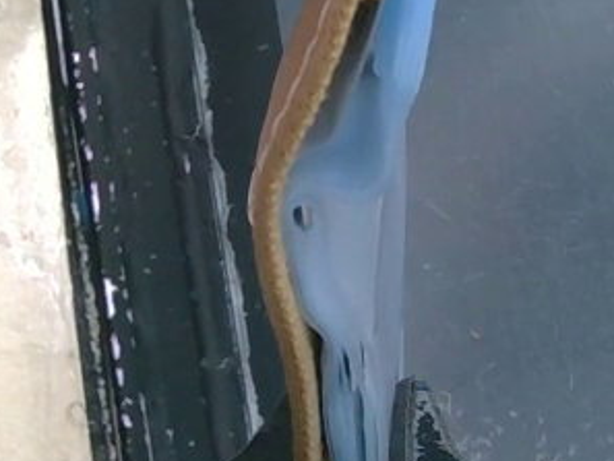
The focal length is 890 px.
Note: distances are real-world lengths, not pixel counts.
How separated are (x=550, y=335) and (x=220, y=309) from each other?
22.2 cm

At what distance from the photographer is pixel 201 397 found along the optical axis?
0.436 metres

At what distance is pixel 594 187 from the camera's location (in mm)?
589

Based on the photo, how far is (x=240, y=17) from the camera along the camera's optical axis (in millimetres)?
481

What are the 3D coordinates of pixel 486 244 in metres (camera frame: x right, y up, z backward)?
(0.111, -0.009, -0.535)

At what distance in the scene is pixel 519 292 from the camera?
1.774 ft

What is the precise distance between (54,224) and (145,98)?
0.077 m

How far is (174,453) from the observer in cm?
42.5

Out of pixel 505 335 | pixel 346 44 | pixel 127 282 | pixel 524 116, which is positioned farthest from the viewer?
pixel 524 116

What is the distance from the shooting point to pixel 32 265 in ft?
1.364

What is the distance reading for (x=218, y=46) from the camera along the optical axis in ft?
1.549

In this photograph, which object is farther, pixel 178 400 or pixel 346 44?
pixel 178 400

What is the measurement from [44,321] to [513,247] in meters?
0.280

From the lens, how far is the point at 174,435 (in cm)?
42.7

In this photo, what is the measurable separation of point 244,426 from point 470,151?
0.721 ft

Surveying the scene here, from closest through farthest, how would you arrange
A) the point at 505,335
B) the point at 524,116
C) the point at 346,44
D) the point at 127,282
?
the point at 346,44 → the point at 127,282 → the point at 505,335 → the point at 524,116

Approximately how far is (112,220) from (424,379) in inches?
7.50

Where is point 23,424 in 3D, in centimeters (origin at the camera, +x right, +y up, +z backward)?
(-12.2, -8.5, -40.1)

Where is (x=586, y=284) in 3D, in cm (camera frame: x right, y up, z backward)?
(18.5, -3.6, -57.0)

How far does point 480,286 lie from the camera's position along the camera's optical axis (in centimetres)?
52.7

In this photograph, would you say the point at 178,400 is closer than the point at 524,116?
Yes

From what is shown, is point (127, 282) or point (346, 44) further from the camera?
point (127, 282)

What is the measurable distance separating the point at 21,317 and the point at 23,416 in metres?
0.043
